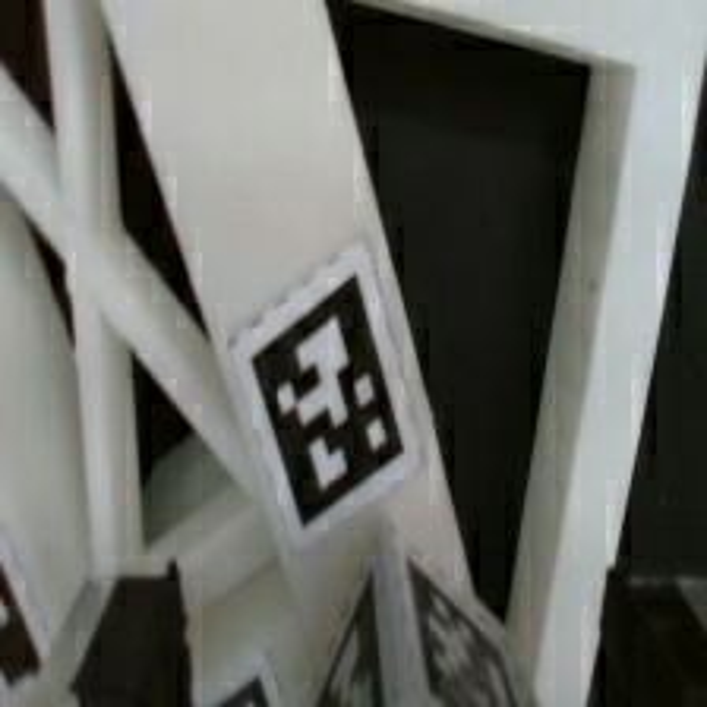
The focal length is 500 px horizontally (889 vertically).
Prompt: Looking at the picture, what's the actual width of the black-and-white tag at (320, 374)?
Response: Around 2.4 centimeters, I'd say.

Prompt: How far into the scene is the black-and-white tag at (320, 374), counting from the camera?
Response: I'd estimate 8.3 centimeters.

